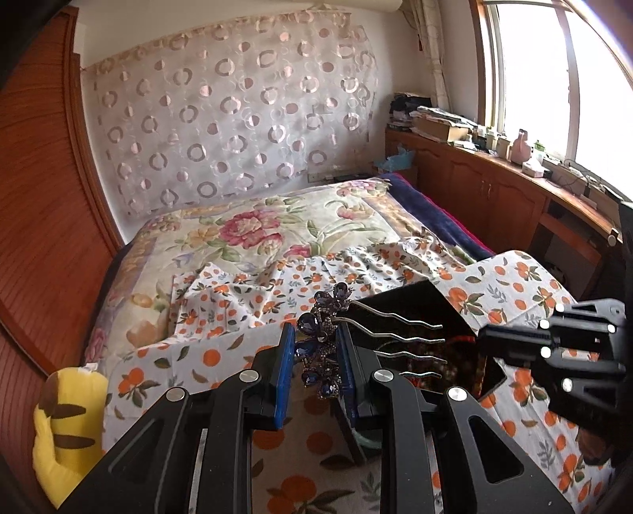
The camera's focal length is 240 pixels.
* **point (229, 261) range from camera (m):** 0.83
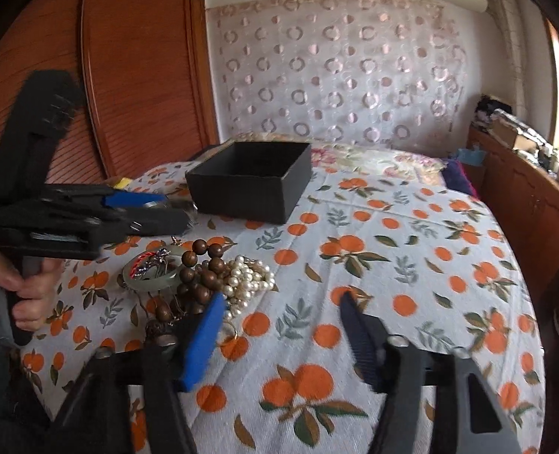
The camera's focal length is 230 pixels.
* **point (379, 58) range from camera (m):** 1.41
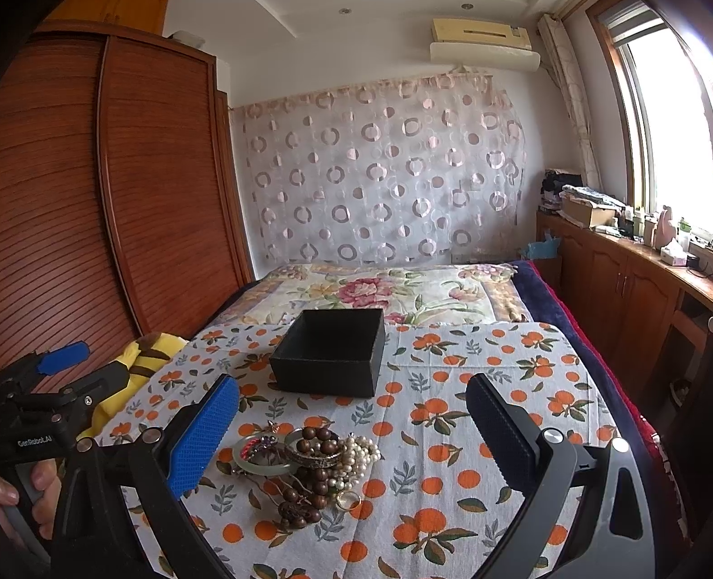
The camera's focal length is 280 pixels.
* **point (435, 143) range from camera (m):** 1.84
